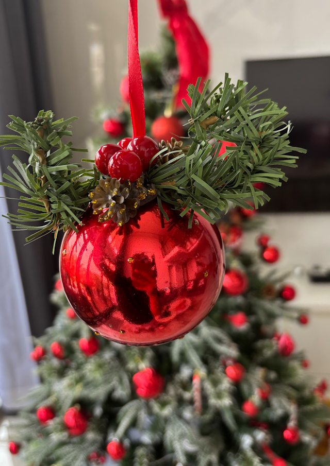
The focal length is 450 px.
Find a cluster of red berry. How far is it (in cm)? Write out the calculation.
Position in the image: (127, 157)
Endpoints: (96, 166), (159, 149)
Size in pixels = sqrt((159 - 96)^2 + (166 - 149)^2) = 65 px
True size: about 3.1 cm
Depth = focal length * true size / size in pixels = 450 * 3.1 / 65 = 21.5 cm
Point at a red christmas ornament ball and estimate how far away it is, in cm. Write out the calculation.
Position in the image: (143, 274)
Endpoints: (63, 279), (222, 270)
Size in pixels = sqrt((222 - 63)^2 + (279 - 270)^2) = 159 px
True size: about 7.6 cm
Depth = focal length * true size / size in pixels = 450 * 7.6 / 159 = 21.5 cm
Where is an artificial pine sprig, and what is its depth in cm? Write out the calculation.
Position in the image: (236, 163)
Endpoints: (178, 208), (270, 101)
Size in pixels = sqrt((270 - 178)^2 + (208 - 101)^2) = 141 px
True size: about 6.6 cm
Depth = focal length * true size / size in pixels = 450 * 6.6 / 141 = 21.1 cm
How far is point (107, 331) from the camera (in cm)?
23.0
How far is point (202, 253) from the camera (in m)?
0.222
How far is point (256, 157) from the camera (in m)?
0.206
